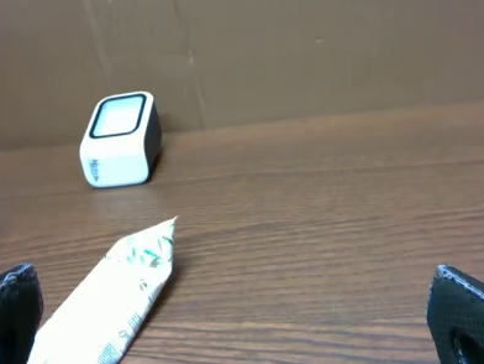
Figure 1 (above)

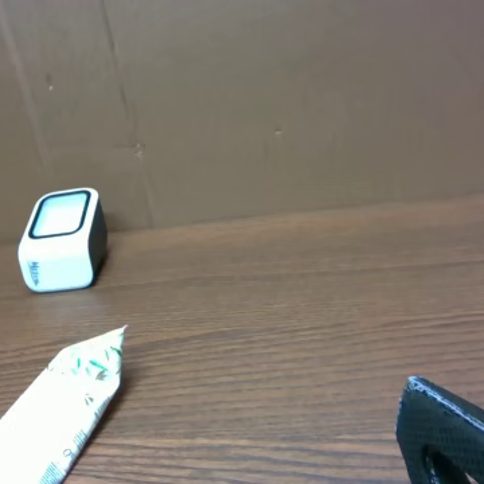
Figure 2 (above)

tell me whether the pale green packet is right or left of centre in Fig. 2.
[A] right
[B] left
[B] left
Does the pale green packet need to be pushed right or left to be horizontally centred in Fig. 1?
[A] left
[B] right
[B] right
